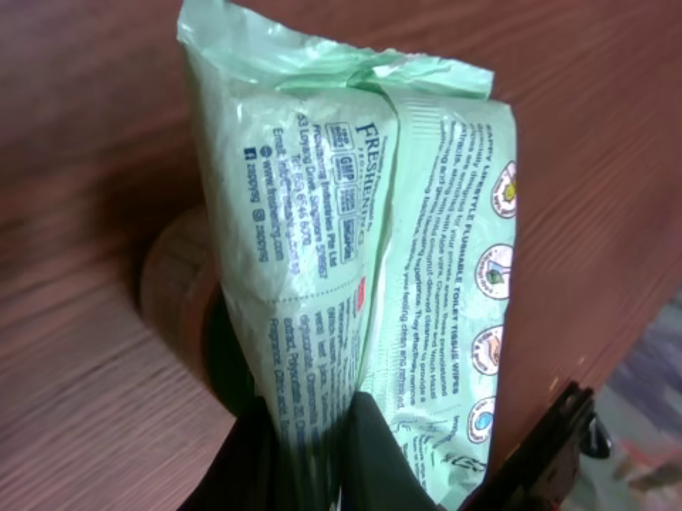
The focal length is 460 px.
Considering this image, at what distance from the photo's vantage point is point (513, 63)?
29.2 cm

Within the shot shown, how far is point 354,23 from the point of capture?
0.207 m

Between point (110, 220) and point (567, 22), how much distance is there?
1.050 ft

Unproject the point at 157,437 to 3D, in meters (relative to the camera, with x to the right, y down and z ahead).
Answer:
(-0.077, 0.076, 0.186)

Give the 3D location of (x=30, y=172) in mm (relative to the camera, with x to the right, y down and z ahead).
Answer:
(-98, -26, 137)

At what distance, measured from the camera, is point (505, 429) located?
39.6cm

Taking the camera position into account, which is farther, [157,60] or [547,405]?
[547,405]

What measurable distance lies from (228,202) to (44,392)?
0.134 meters

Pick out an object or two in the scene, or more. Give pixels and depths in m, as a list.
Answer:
- pale green packet (390,213): 0.093 m

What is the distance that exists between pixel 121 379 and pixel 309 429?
0.126m

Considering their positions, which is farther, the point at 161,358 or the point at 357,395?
the point at 161,358

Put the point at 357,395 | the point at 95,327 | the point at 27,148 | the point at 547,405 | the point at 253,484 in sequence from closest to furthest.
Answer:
1. the point at 253,484
2. the point at 357,395
3. the point at 27,148
4. the point at 95,327
5. the point at 547,405

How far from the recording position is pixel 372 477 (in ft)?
0.202

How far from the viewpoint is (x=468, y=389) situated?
0.109 metres

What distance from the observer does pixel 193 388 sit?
0.192 m

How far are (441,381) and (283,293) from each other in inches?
2.03

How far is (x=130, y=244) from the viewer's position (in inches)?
6.38

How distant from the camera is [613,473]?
3.877 ft
